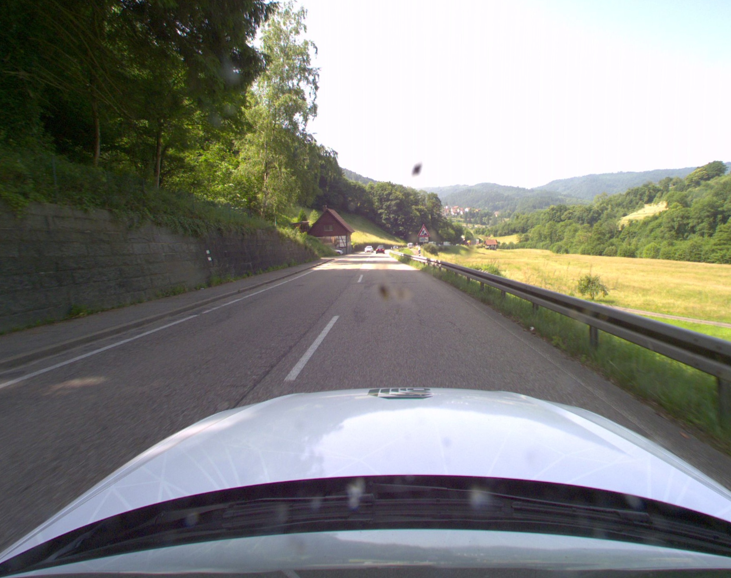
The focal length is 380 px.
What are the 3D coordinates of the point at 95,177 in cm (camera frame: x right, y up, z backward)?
(-737, 306, -1079)

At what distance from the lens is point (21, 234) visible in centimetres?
767

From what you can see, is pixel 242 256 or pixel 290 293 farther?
pixel 242 256

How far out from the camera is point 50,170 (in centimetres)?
945

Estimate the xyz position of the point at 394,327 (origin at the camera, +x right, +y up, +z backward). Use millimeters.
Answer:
(547, -682, -7119)

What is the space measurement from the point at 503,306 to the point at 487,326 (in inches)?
61.2

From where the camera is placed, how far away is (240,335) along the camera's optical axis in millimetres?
6981

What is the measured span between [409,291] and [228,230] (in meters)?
9.23

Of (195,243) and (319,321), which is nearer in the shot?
(319,321)

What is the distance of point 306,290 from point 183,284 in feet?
12.7

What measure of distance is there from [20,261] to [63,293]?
1.04 m

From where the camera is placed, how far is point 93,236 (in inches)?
370

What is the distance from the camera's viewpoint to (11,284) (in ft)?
24.1

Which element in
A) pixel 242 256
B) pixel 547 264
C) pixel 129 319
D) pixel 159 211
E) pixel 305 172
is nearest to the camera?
pixel 547 264

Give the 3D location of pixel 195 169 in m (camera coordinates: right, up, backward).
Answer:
(-11.17, 7.85, -25.47)

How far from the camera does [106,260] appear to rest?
31.8 feet

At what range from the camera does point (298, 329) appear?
7265 millimetres

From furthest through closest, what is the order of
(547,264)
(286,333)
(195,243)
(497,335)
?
(195,243), (547,264), (286,333), (497,335)

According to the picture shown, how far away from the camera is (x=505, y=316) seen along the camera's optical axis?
7812mm

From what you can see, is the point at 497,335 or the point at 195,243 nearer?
the point at 497,335

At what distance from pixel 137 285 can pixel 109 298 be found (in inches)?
41.0

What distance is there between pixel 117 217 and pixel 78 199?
0.91m

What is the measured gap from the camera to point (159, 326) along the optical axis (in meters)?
7.87
